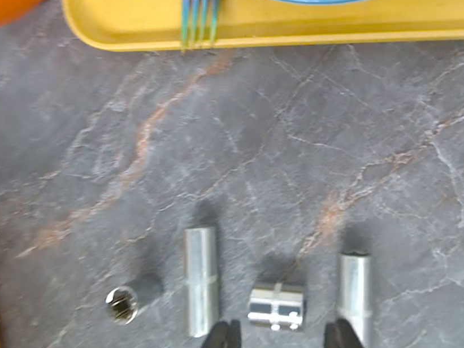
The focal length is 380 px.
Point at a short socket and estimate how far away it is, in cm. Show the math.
Location: (276, 307)
Edges: (249, 303), (304, 310)
Apparent size = √((304 - 249)² + (310 - 303)²) = 55 px
Real size ≈ 2.6 cm
Distance from the camera = focal length × real size / apparent size = 380 × 2.6 / 55 = 18.0 cm
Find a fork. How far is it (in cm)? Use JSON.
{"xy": [199, 11], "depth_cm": 21.5}
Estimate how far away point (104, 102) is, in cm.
22.7
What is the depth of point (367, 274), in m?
0.174
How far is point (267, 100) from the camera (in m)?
0.208
